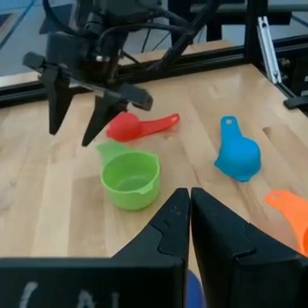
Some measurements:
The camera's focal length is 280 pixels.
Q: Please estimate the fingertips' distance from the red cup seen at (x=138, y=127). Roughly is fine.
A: 16 inches
